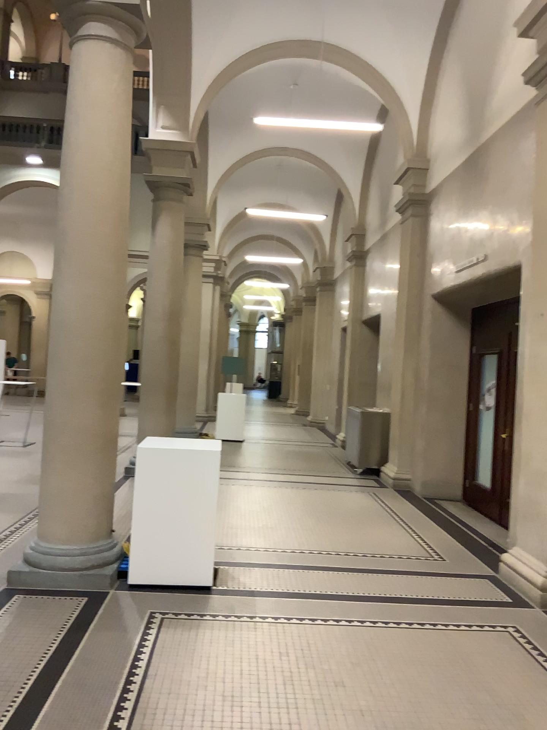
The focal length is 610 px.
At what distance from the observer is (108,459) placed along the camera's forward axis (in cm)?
456

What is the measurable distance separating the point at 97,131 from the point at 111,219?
25.1 inches

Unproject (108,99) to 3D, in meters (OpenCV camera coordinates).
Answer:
(-1.19, -1.86, 4.40)

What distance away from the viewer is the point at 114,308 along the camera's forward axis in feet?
14.9

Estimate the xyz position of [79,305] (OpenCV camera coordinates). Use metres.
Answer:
(-1.39, -0.37, 4.38)

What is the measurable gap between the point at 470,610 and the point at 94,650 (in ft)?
8.27

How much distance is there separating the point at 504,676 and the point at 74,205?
13.3 ft

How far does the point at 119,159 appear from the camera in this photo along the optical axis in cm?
445

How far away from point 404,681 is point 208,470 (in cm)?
187

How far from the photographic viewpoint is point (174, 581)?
4.32 metres

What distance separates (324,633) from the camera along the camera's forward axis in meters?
3.72

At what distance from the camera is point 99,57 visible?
4375 mm

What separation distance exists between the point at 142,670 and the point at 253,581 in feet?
4.69

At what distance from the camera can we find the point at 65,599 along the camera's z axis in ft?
13.2

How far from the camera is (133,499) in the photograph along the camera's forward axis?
4.37 m

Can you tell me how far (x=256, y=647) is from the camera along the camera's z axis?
3477mm

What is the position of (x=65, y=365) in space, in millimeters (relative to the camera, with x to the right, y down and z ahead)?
(-1470, 57, 4324)

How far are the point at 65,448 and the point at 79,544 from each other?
0.73 meters
